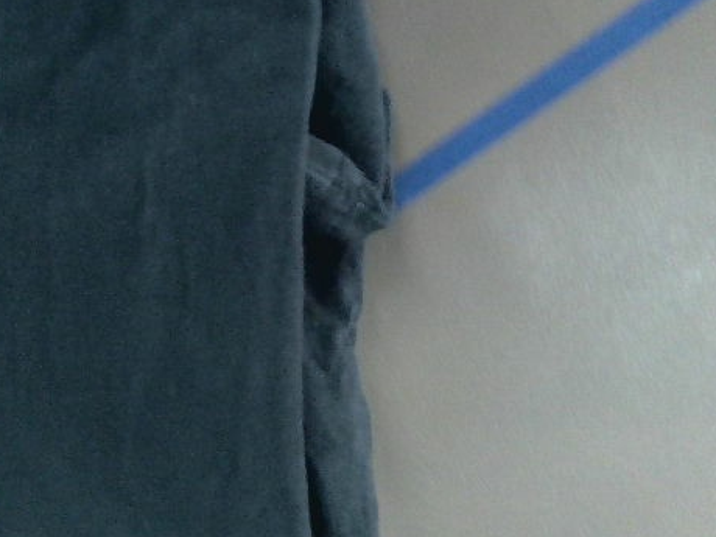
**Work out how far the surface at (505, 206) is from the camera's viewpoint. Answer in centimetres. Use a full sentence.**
The surface at (505, 206) appears at a camera distance of 21.6 centimetres.

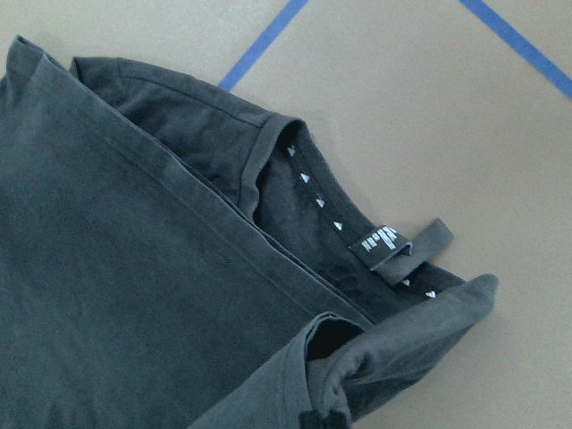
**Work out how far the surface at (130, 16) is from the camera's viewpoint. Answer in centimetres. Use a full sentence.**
The surface at (130, 16) appears at a camera distance of 31.0 centimetres.

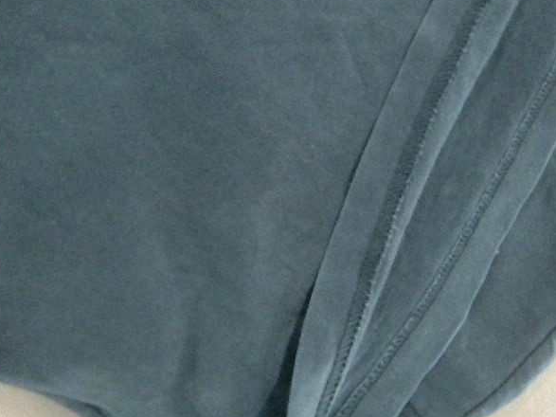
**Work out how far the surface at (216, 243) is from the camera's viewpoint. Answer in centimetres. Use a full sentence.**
The surface at (216, 243) appears at a camera distance of 17.2 centimetres.

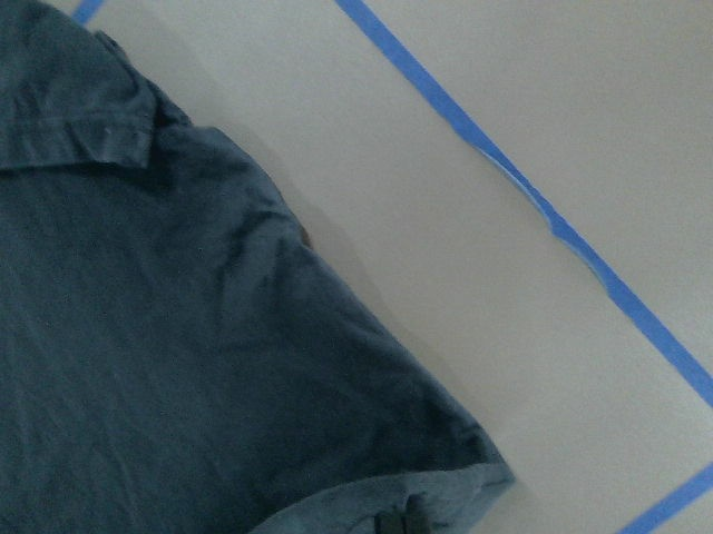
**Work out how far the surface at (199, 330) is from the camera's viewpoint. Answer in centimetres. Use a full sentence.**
The surface at (199, 330) appears at a camera distance of 26.3 centimetres.

